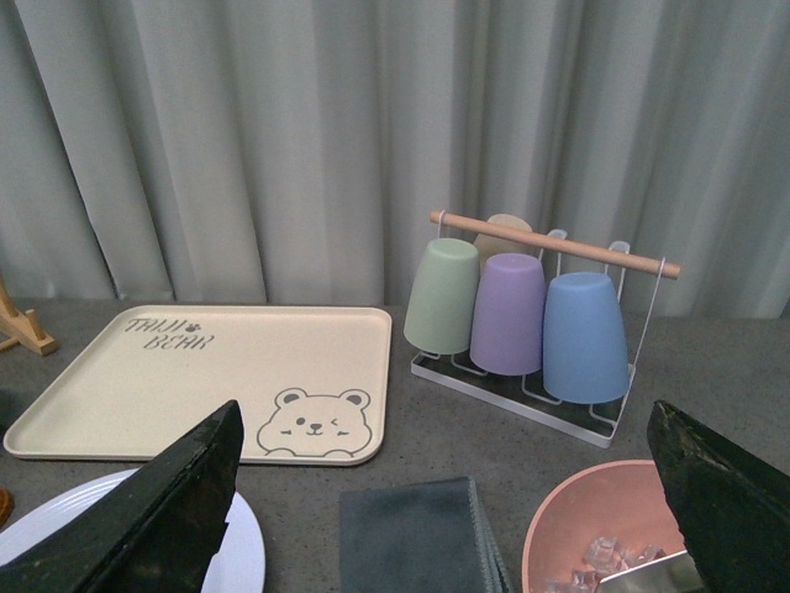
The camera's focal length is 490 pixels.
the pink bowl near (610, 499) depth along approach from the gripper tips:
15.1 centimetres.
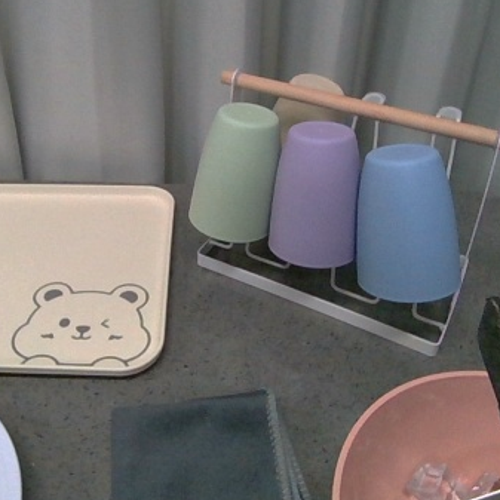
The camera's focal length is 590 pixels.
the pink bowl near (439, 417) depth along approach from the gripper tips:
15.0 centimetres.
